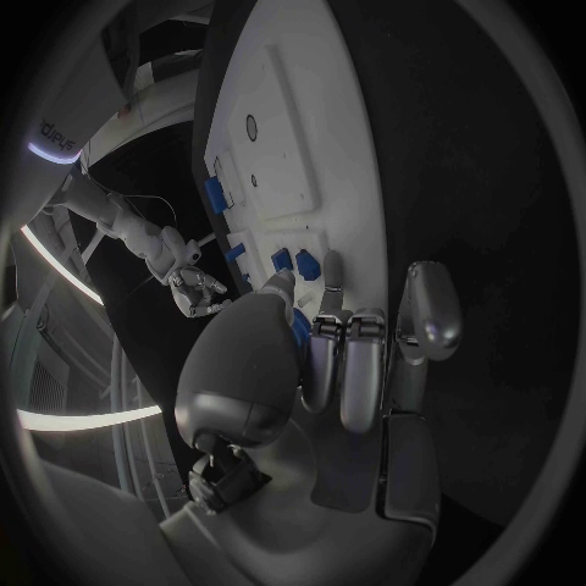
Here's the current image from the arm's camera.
Quick one: depth of the board seen at (293, 136)?

9.9 centimetres, roughly.

how far is the board seen at (293, 136) from the surface at (176, 338) in real life

Approximately 160.2 centimetres.

I'm trying to tell which is farther from the camera, the surface at (434, 230) or the surface at (176, 338).

the surface at (176, 338)

Is it the surface at (181, 363) or the surface at (370, 346) that's farther from the camera?

The surface at (181, 363) is the farther one.

Let me know the depth of the surface at (349, 275).

I'd estimate 13.6 centimetres.

Of the two, the surface at (176, 344) and the surface at (310, 288), which one is farther back?

I think the surface at (176, 344).

